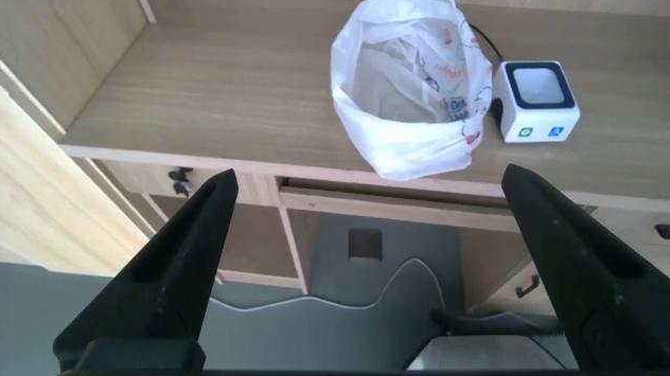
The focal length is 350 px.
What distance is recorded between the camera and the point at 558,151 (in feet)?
1.666

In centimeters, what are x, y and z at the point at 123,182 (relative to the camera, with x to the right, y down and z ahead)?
(-36.3, -0.9, 60.1)

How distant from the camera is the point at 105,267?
976mm

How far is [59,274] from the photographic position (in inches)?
44.25

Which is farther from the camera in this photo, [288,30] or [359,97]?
[288,30]

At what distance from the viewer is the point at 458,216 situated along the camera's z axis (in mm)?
568

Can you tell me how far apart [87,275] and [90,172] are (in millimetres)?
741

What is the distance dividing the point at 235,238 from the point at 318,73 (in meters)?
0.626

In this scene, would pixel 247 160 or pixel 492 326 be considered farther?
pixel 492 326

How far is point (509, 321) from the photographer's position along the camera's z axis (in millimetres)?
1028

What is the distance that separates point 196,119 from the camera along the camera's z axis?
0.532 m

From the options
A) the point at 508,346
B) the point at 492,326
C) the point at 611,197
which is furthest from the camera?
the point at 492,326

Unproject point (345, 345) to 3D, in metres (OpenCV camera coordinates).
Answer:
(0.028, 0.450, 0.988)

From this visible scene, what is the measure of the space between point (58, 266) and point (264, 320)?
2.059 ft

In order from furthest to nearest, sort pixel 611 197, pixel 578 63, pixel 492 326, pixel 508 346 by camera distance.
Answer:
1. pixel 492 326
2. pixel 508 346
3. pixel 578 63
4. pixel 611 197

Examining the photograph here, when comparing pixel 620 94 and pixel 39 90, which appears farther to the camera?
pixel 620 94

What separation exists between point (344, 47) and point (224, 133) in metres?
0.211

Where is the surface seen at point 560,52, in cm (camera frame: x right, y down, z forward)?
(40.9, -24.7, 63.9)

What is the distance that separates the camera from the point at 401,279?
109.8 cm

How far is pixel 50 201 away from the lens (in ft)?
2.216

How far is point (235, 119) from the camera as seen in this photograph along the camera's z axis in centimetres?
53.2

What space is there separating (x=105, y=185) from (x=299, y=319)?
0.647 meters

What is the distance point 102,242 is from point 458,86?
0.836 meters
